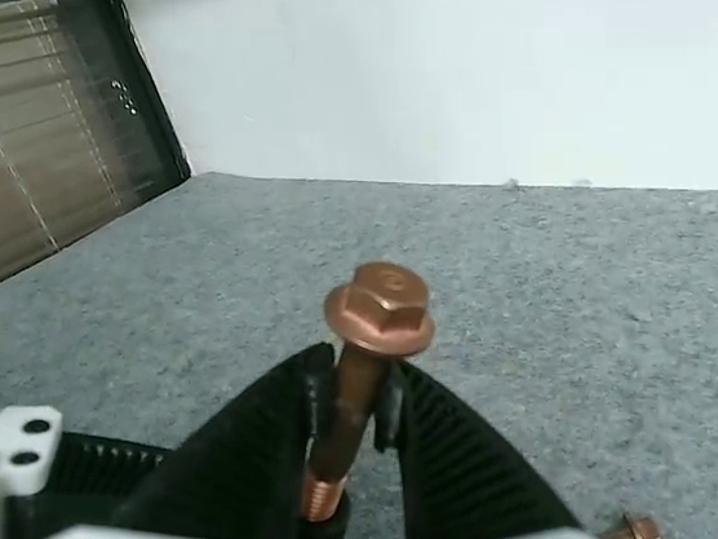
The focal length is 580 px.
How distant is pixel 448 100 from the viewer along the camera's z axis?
50.0 cm

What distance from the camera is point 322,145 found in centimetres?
61.6

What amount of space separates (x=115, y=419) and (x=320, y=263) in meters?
0.182

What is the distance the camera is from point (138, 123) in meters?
0.720

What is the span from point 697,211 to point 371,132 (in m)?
0.300

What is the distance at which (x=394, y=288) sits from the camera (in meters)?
0.107

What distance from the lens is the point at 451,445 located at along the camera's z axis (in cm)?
9.8

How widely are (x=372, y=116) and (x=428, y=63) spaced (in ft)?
0.278

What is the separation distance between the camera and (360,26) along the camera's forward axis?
1.675 ft

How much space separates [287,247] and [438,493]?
42.8 centimetres

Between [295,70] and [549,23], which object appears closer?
[549,23]

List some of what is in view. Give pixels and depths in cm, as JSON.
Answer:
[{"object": "copper bolt", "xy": [375, 316], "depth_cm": 10.6}]

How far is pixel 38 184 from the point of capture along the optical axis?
2.137 feet

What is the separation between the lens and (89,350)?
0.445m

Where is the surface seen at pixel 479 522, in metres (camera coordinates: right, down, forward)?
(0.017, 0.035, 0.082)

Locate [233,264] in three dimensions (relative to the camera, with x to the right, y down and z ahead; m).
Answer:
(-0.108, -0.005, 0.507)

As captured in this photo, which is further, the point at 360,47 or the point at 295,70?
the point at 295,70

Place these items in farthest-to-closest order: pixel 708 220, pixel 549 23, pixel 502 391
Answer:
pixel 549 23 → pixel 708 220 → pixel 502 391
